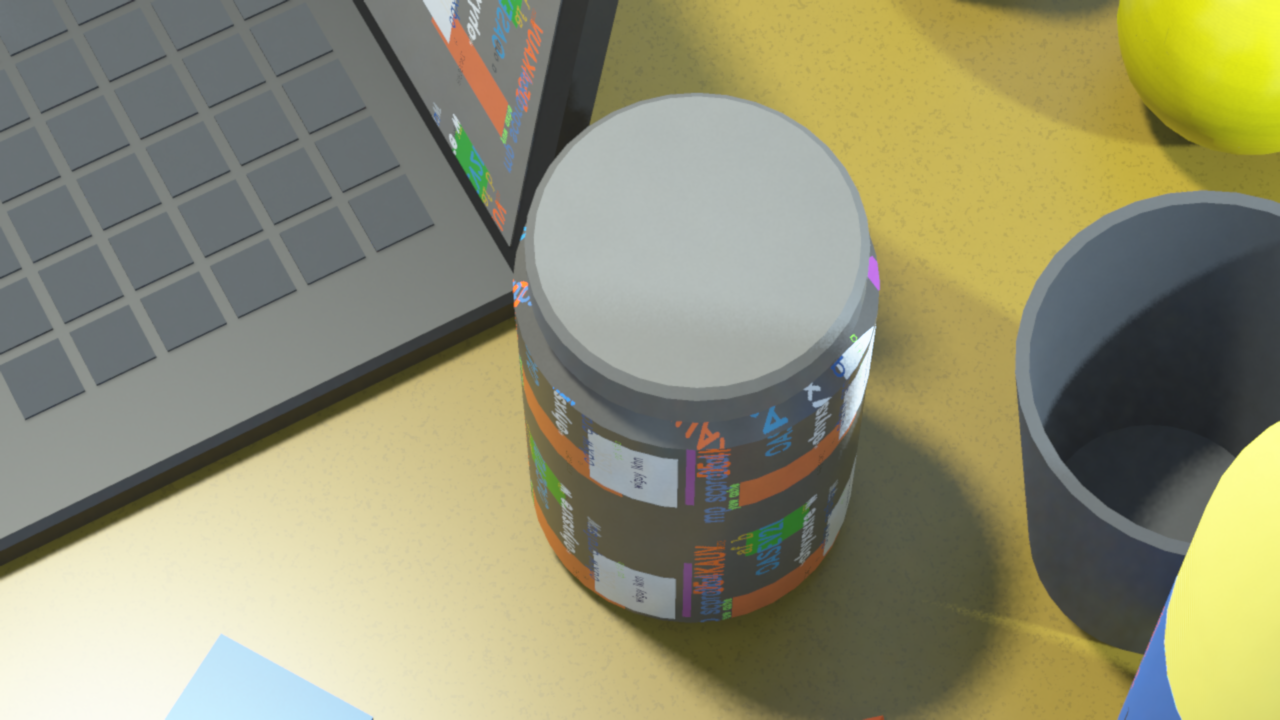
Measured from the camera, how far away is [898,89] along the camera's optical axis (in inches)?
32.15

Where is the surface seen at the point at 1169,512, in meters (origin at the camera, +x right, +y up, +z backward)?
(0.128, -0.037, -0.762)

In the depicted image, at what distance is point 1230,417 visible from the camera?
0.76 meters

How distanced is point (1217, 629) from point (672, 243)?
0.15 metres

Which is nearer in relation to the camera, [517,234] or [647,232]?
[647,232]

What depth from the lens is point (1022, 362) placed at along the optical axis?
679 mm

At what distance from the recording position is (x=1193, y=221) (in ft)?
2.30

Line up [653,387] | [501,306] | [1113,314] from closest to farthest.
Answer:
1. [653,387]
2. [1113,314]
3. [501,306]

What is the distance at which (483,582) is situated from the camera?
0.76 metres

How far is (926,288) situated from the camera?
79.2cm

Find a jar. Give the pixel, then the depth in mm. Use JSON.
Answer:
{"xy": [694, 353], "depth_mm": 643}

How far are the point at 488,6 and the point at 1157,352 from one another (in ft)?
0.58

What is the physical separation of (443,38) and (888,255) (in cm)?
12.6

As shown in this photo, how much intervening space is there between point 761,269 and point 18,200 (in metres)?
0.23

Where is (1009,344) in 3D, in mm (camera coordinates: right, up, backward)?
(92, 4, -786)

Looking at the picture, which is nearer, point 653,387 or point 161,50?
point 653,387

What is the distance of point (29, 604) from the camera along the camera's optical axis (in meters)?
0.76

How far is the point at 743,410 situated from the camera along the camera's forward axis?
0.65m
